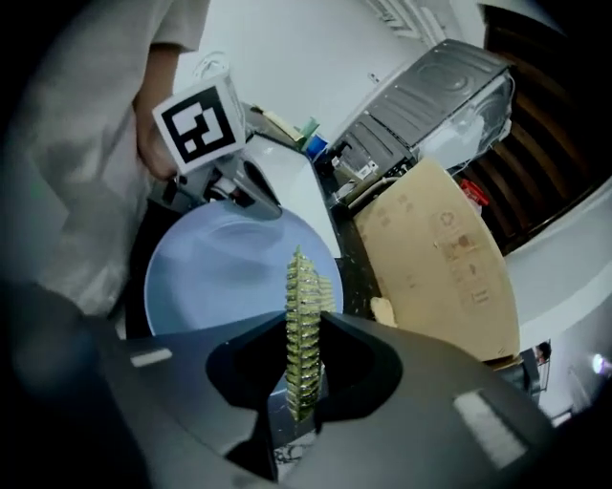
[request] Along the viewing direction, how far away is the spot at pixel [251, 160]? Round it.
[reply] 19 centimetres.
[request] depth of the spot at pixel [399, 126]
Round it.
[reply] 56 centimetres.
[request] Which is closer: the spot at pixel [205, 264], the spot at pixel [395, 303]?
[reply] The spot at pixel [205, 264].
